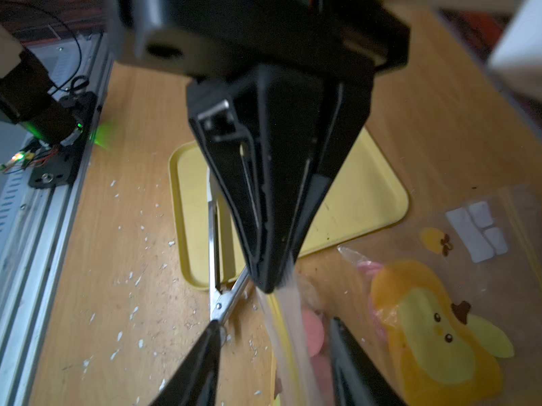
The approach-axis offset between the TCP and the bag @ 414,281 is 108 mm.
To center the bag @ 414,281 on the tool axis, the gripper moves 144 mm to the right and 81 mm down.
